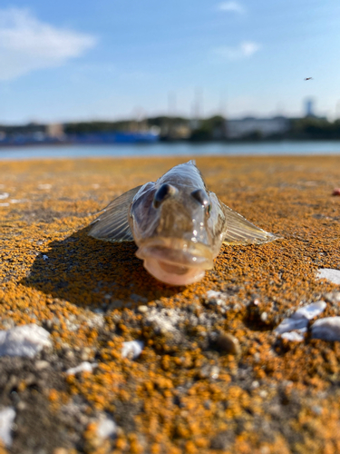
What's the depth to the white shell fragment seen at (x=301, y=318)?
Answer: approx. 9.4 cm
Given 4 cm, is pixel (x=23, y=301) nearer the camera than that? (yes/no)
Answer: no
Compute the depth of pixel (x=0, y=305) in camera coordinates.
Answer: approx. 9.5 cm
